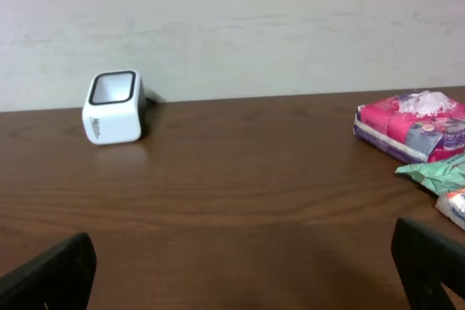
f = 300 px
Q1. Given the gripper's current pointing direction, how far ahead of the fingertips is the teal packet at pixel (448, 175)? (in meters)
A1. 0.207 m

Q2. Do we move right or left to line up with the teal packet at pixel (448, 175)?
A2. right

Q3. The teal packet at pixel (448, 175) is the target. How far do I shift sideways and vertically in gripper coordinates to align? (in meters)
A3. 0.232 m to the right; 0.094 m down

